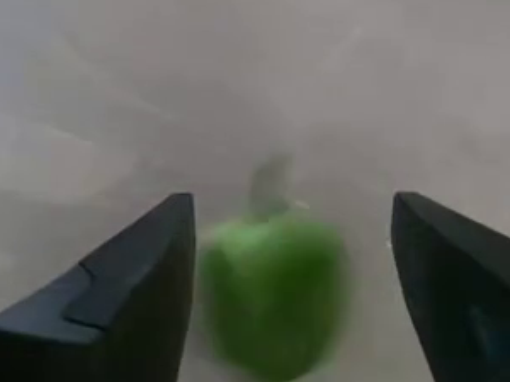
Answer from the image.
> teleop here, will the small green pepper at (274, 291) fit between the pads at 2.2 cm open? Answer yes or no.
no
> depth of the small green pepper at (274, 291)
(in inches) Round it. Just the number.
5
